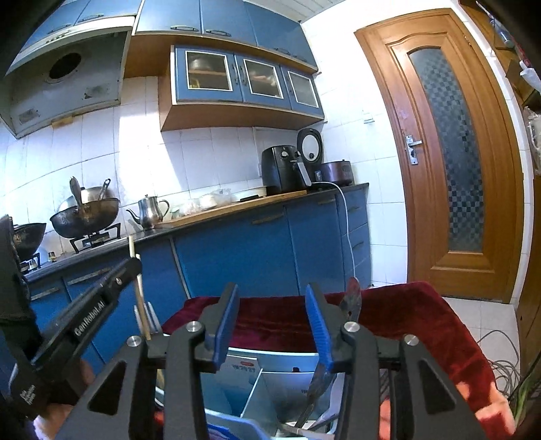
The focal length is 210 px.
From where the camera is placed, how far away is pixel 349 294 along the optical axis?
120mm

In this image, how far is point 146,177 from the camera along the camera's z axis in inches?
36.08

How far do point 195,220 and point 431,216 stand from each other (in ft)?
4.124

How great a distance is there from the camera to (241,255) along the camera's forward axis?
0.719m

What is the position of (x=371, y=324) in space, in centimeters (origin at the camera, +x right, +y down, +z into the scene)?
(16.4, 14.5, 28.7)

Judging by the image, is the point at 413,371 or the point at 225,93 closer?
the point at 413,371

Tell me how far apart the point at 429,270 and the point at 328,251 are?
0.742 meters

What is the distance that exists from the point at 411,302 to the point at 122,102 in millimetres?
1467

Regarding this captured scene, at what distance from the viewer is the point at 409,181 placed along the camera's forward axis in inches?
40.62

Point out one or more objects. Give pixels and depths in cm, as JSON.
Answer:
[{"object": "knife", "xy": [352, 300], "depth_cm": 11.7}]

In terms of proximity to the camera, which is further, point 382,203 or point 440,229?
point 382,203

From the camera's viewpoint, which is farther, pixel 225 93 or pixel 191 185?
pixel 191 185

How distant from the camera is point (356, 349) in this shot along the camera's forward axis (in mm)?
64

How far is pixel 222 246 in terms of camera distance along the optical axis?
2.212ft

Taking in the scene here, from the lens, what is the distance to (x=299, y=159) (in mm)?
1096

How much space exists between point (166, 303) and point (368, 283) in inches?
54.18

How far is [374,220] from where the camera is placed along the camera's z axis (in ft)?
4.326

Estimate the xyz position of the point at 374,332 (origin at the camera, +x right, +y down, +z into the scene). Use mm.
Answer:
(159, 150, 265)
